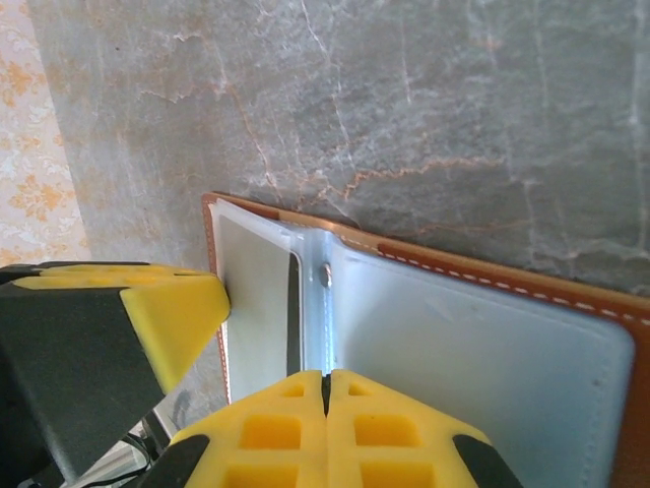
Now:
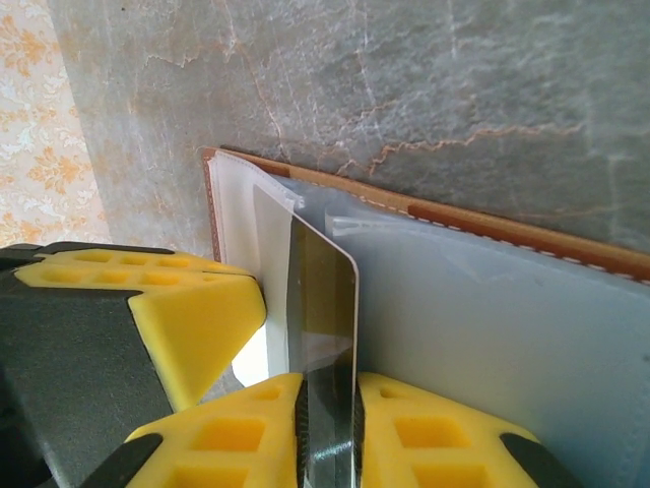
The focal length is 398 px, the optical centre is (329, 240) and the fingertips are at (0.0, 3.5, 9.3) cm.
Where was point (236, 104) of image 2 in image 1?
[225, 136]
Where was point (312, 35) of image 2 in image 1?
[294, 80]
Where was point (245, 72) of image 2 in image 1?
[234, 109]
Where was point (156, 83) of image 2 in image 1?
[148, 116]
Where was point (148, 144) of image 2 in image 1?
[138, 172]
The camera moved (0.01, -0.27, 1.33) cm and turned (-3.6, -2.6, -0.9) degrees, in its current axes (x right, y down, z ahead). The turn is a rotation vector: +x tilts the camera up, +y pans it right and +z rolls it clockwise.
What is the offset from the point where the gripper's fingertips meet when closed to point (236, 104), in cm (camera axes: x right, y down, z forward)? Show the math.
Same point in image 1: (225, 136)
Lens distortion: small
Corrected for the turn = (225, 136) rotated by (3.6, 2.6, 0.9) degrees = (244, 109)
Shift in x = 244 − 236 = 8 px, too small to triangulate
Estimated depth ≈ 12.5 cm
Right of the camera = (x − centre x) × depth ÷ focal length = (236 − 329) × 12.5 ÷ 398 = -2.9 cm
Down from the camera = (y − centre y) × depth ÷ focal length = (104 − 240) × 12.5 ÷ 398 = -4.3 cm
From the fingertips = (right, down, depth) − fingertips = (-2.9, -4.3, 12.5) − (0.0, 3.5, 9.3) = (-2.9, -7.8, 3.2) cm
If I closed now, would that point be between the fingertips? no
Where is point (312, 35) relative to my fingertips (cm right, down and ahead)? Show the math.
Same point in image 1: (294, 80)
Lens distortion: small, but there's too little parallax to triangulate reliably
Estimated depth ≈ 8.7 cm
Right of the camera = (x − centre x) × depth ÷ focal length = (312 − 329) × 8.7 ÷ 398 = -0.4 cm
Down from the camera = (y − centre y) × depth ÷ focal length = (35 − 240) × 8.7 ÷ 398 = -4.5 cm
From the fingertips = (right, down, depth) − fingertips = (-0.4, -4.5, 8.7) − (0.0, 3.5, 9.3) = (-0.4, -8.0, -0.6) cm
If I closed now, would that point be between the fingertips? no
